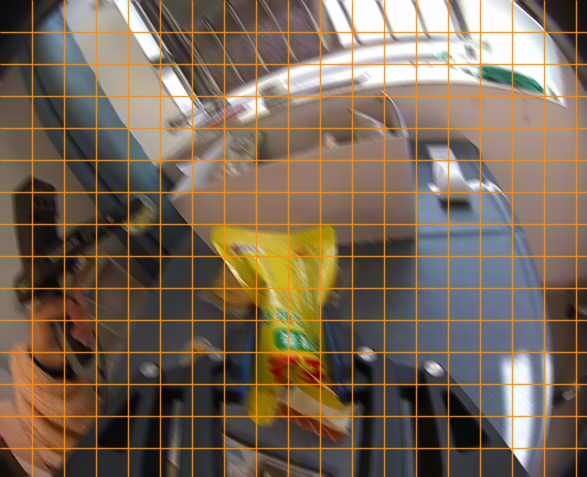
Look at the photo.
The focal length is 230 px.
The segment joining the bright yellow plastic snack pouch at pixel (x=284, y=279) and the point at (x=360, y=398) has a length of 7.2 centimetres.
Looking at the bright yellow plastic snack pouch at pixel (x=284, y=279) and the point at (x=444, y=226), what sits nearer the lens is the bright yellow plastic snack pouch at pixel (x=284, y=279).
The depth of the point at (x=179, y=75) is 70.8 centimetres.
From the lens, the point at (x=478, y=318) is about 13.9 centimetres away.
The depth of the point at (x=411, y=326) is 16.8 centimetres.
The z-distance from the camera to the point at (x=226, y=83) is 75.5 centimetres.
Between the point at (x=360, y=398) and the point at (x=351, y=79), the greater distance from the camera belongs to the point at (x=351, y=79).
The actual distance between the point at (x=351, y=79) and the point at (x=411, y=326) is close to 51.5 centimetres.
